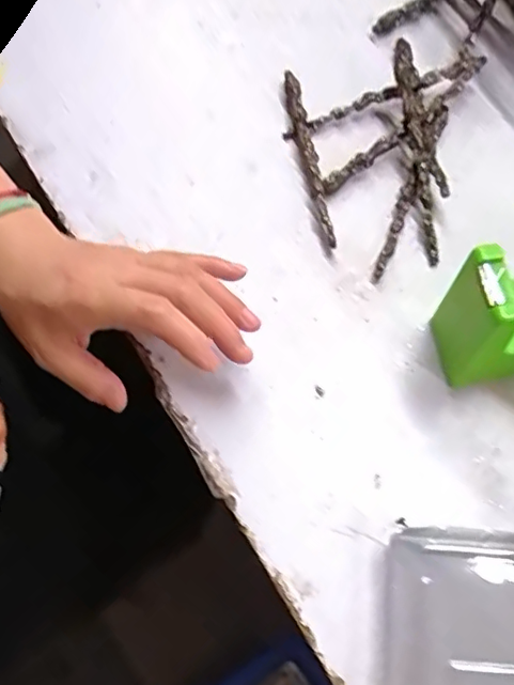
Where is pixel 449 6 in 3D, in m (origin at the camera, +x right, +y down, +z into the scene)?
(0.151, -0.253, 0.521)

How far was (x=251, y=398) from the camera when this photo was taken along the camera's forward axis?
371mm

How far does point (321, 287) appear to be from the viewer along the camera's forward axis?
40.7cm

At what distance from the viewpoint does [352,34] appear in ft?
1.678

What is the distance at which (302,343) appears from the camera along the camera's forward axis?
1.272ft

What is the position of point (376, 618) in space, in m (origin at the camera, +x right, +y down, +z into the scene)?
(0.066, 0.151, 0.303)

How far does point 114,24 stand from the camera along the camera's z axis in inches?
20.81

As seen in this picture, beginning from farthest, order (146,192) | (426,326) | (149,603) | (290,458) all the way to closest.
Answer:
(149,603) → (146,192) → (426,326) → (290,458)

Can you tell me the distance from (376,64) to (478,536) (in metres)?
0.360

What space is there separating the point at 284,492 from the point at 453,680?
0.137 meters

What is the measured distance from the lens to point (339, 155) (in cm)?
45.1

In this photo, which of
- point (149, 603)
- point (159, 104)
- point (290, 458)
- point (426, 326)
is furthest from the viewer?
point (149, 603)

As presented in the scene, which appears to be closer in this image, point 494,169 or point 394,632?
point 394,632

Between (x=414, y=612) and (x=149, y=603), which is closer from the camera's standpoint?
(x=414, y=612)

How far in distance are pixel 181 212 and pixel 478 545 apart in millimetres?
293

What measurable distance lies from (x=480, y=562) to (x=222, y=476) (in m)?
0.154

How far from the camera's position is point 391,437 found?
0.359 m

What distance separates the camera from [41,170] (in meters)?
0.449

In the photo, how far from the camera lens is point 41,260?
1.152ft

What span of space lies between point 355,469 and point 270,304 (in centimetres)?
12.4

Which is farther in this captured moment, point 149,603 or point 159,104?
point 149,603

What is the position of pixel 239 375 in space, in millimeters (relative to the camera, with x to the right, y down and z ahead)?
(-10, 23, 377)

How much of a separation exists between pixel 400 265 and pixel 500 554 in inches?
7.97
